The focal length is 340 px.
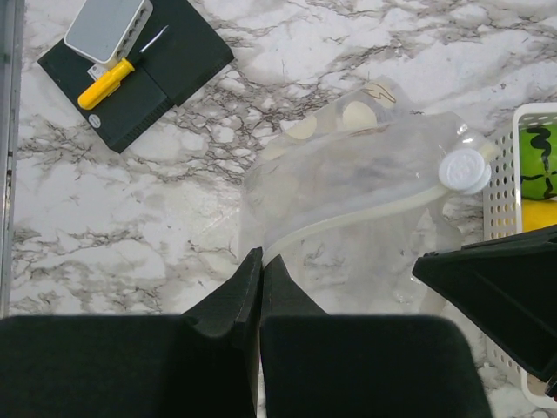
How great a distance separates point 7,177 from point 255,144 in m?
0.352

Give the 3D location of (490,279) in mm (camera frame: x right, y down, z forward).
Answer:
(107, 34, 174)

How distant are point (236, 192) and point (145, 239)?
5.28 inches

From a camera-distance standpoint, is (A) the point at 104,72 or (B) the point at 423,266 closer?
(B) the point at 423,266

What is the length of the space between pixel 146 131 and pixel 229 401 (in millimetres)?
451

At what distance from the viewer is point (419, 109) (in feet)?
1.412

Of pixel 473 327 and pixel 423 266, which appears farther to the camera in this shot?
pixel 473 327

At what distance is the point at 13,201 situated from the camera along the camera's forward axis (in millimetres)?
465

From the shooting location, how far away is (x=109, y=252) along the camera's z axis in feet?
1.467

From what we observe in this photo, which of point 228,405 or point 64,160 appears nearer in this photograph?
point 228,405

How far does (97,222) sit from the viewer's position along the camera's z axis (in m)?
0.451

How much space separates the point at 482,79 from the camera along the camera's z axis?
428mm

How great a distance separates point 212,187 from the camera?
44.3 cm

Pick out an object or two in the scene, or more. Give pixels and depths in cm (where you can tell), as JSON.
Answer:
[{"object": "white slider", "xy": [463, 170]}, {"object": "grey block", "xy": [109, 26], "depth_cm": 41.7}, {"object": "zipper", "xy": [348, 222]}]

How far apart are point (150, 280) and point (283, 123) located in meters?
0.267

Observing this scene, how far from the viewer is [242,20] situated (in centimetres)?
45.5

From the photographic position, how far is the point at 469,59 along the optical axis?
430mm

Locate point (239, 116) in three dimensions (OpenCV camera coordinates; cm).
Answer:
(-5.4, -12.7, 44.6)
